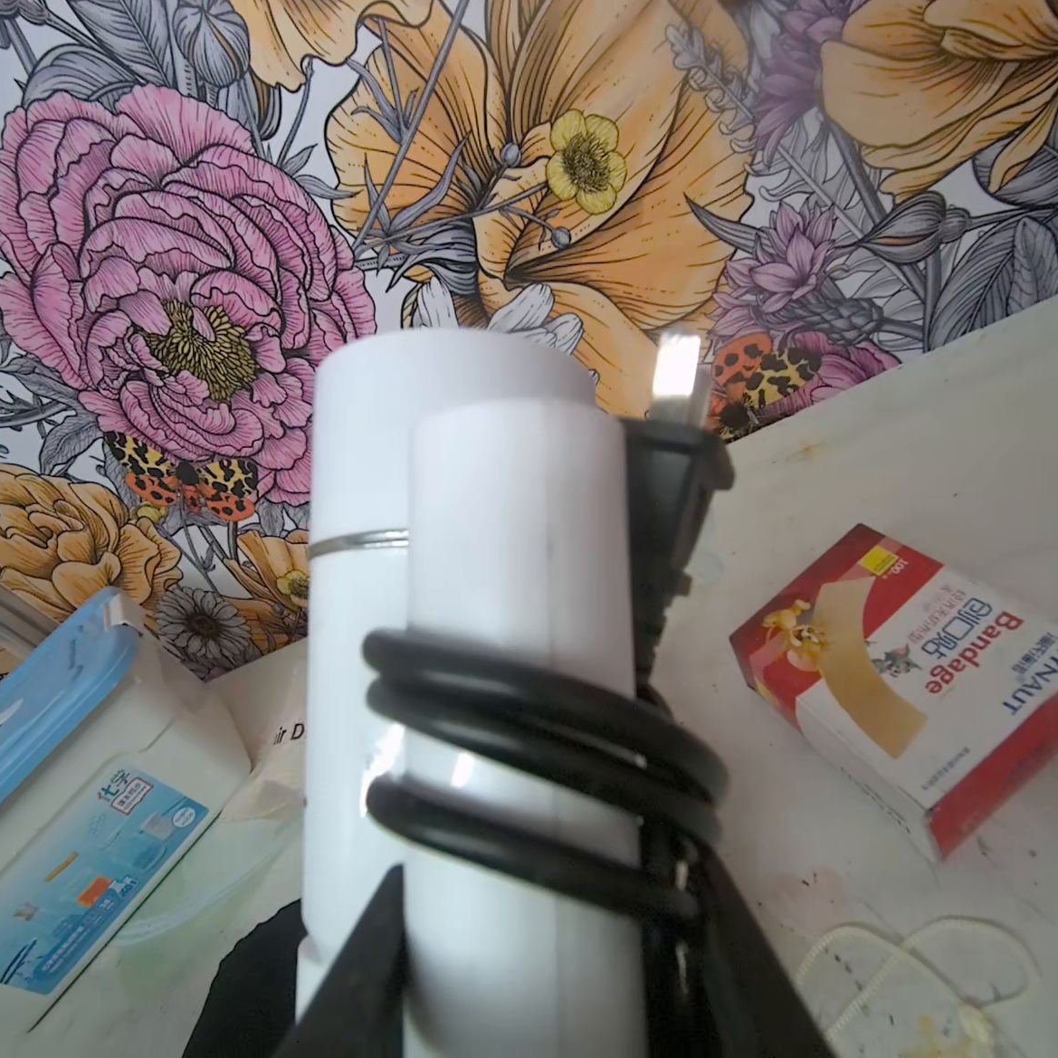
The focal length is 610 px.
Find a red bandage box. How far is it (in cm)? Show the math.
Position in the image: (922, 687)
Endpoints: (830, 761), (997, 591)
Apparent size = √((997 - 830)² + (761 - 591)²) = 238 px
True size ≈ 11.0 cm
Distance from the camera = focal length · true size / apparent size = 610 · 11.0 / 238 = 28.2 cm
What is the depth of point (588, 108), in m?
0.438
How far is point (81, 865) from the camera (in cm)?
51.4
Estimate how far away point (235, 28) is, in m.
0.422
